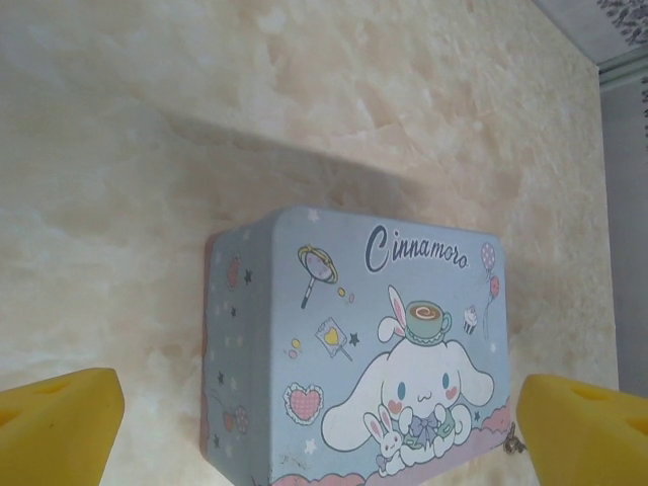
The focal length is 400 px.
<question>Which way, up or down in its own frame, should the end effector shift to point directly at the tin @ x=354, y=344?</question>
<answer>The gripper should go down.</answer>
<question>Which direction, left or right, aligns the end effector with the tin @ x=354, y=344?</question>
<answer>That's right.</answer>
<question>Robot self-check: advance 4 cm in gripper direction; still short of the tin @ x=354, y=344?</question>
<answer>Yes</answer>
